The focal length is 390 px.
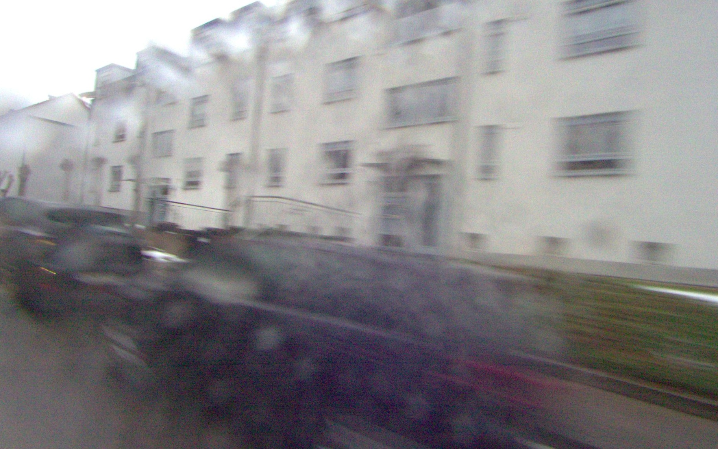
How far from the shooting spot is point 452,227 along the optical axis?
1067 cm

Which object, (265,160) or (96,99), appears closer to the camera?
(265,160)

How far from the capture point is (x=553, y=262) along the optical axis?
9.19 metres

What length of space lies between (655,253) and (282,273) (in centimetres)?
887

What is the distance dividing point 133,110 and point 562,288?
23.2 m

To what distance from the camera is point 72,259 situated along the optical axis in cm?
505

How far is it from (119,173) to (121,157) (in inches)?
35.6

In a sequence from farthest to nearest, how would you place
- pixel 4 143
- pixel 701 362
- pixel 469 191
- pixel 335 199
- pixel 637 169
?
pixel 4 143 > pixel 335 199 > pixel 469 191 > pixel 637 169 > pixel 701 362

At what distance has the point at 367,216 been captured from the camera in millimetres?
12284

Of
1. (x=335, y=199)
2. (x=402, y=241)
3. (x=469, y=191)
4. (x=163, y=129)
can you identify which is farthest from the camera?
(x=163, y=129)

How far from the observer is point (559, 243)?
930 cm

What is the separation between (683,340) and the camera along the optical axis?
14.3 ft

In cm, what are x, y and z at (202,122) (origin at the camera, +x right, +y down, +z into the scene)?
(-709, -447, 1784)

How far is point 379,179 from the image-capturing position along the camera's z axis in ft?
39.9

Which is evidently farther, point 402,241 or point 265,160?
point 265,160

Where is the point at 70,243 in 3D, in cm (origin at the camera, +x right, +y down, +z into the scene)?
(-374, 24, 505)

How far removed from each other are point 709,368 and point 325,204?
34.9 ft

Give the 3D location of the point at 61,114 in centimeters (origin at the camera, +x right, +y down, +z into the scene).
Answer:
(-2632, -938, 3477)

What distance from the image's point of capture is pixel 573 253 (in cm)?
896

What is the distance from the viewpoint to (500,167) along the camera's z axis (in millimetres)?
10070

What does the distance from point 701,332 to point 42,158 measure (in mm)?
41691

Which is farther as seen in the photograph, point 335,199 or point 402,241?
point 335,199

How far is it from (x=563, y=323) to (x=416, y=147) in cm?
326
